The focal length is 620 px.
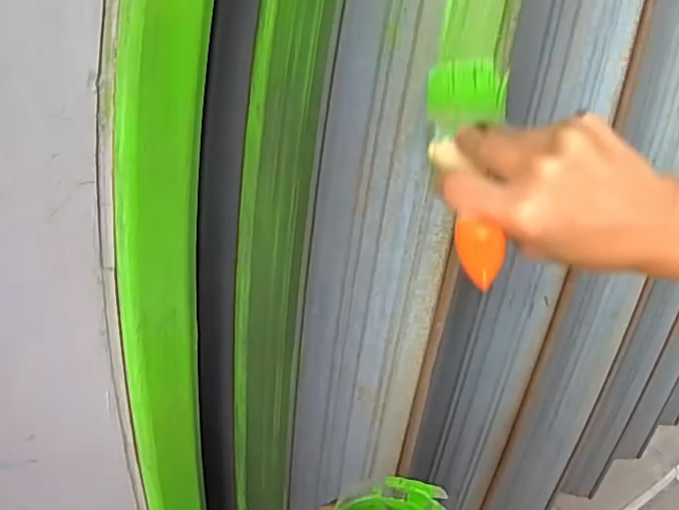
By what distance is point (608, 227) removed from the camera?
261 millimetres

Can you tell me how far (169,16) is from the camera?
0.731ft

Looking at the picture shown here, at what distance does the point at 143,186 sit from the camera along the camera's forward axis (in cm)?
25.2

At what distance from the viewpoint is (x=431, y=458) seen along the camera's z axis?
0.693 metres

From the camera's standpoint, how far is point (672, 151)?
573mm

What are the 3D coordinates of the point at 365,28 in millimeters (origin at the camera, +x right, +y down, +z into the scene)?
(15, -145, 382)

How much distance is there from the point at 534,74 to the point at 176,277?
33.6 cm

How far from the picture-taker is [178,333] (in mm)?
302

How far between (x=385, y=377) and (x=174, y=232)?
28.2 cm

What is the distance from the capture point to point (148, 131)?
242 millimetres

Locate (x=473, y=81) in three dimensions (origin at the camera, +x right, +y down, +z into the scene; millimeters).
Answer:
(84, -110, 374)

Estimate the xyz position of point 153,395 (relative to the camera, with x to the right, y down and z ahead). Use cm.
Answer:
(-9.8, 7.4, 30.8)

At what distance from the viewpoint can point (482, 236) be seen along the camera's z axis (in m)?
0.271

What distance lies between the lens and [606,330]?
68.6 centimetres
